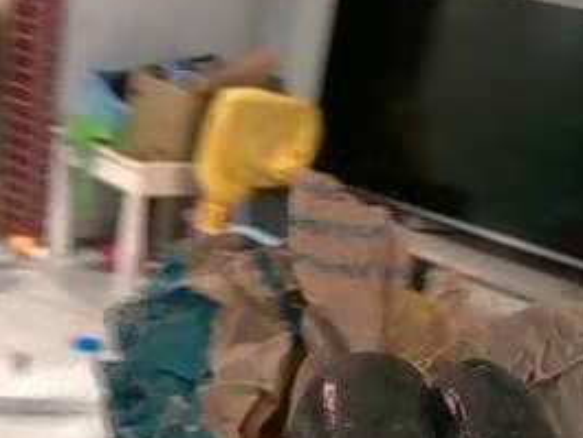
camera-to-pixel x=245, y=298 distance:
130 mm
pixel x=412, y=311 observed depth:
122 mm
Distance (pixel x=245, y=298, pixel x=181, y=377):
15 mm
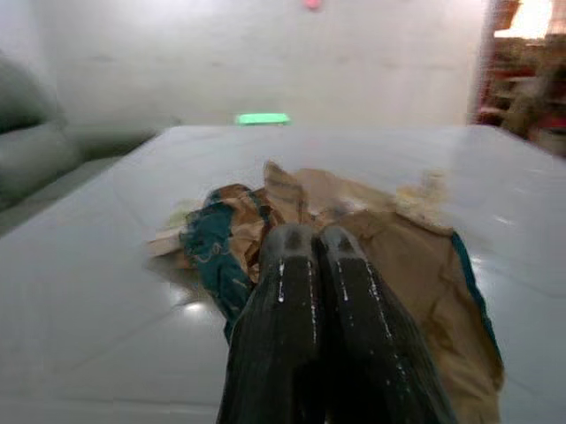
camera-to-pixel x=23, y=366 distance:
212 mm
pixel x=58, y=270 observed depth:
304 mm
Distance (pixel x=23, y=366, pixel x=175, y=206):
244 mm
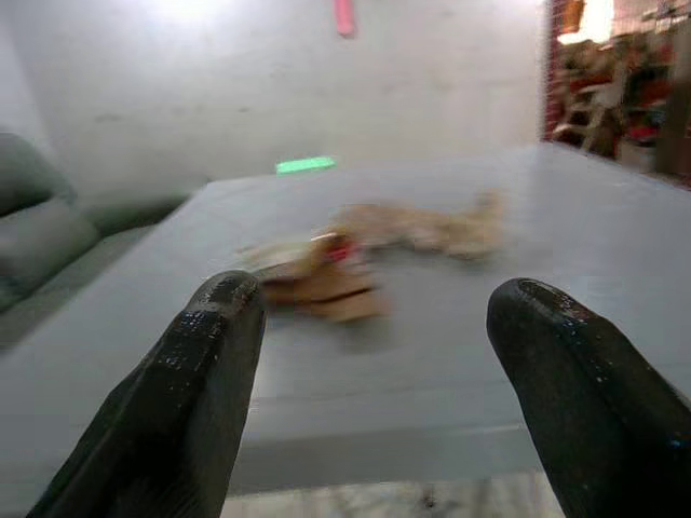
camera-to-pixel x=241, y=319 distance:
81 mm
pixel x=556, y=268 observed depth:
409 mm
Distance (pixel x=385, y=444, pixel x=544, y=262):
265 mm
